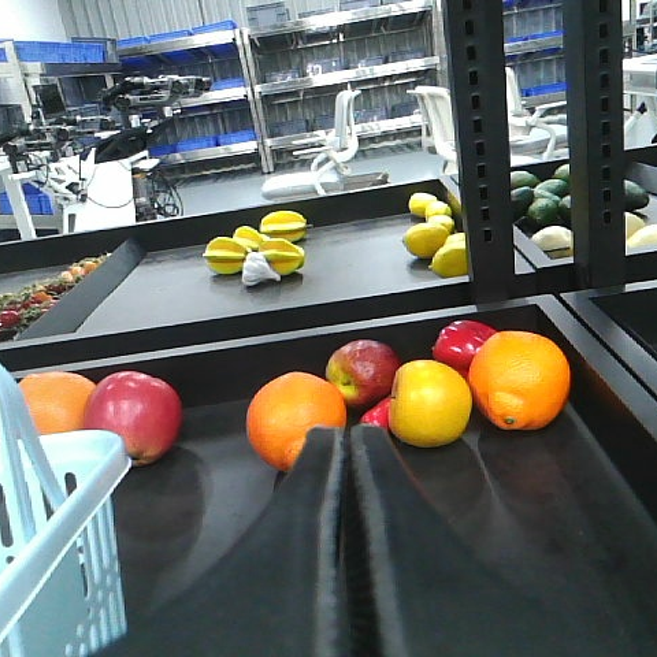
1. Which half of the frame is the worse place to drop a tool that must not touch the white basket located at (14,578), left or right?
Left.
2. Someone directly in front of the camera, looking back at it, wants to face the white basket located at (14,578). Should they turn left or right?
Right.
3. If only the left half of the picture were kept, would the basket handle located at (14,424) be cropped out?
No.
